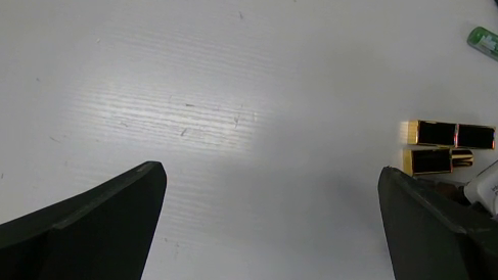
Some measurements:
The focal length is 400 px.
fingers to the green tube at <484, 40> forward along the gripper's axis ... 21.9 centimetres
sideways offset of the green tube at <484, 40> from fingertips ... right by 19.0 centimetres
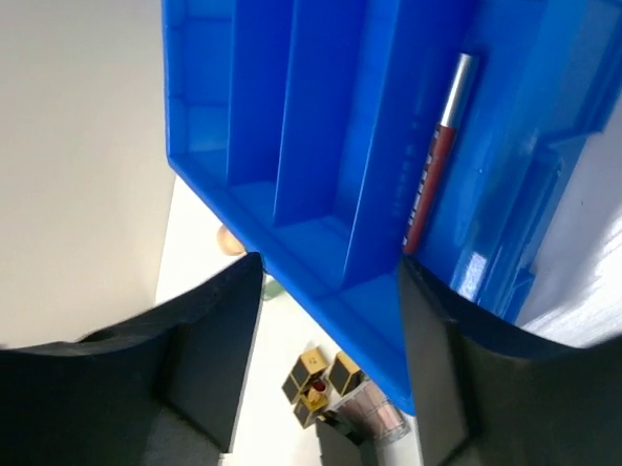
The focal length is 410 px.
fingers to the small metallic tube at <467, 64> forward along the gripper's axis ... 11.9 centimetres
sideways offset of the small metallic tube at <467, 64> from fingertips ... right by 7.0 centimetres
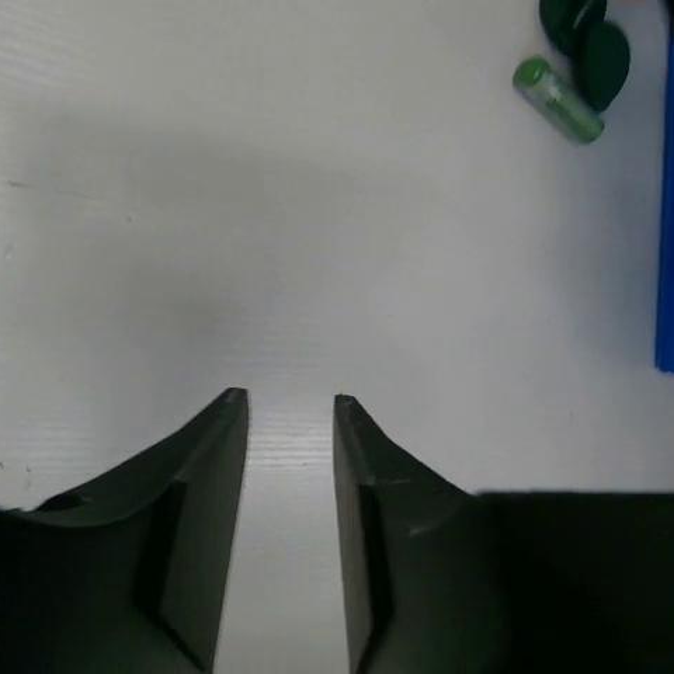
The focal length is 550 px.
fingers to the green tube at <551, 94> forward along the gripper's axis ... 23.1 centimetres
sideways offset of the green tube at <551, 94> from fingertips ... right by 14.4 centimetres
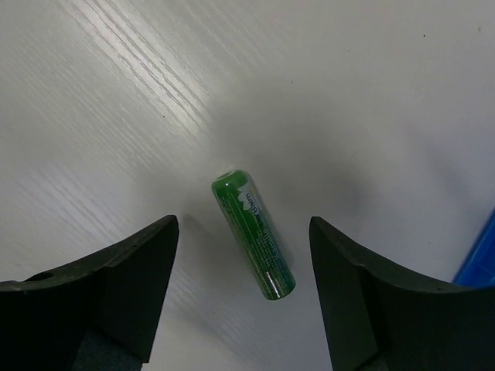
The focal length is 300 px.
fingers to the green tube at <234, 189> forward along the gripper's axis ... 0.8 centimetres
sideways offset of the green tube at <234, 189> from fingertips ... left by 0.3 centimetres
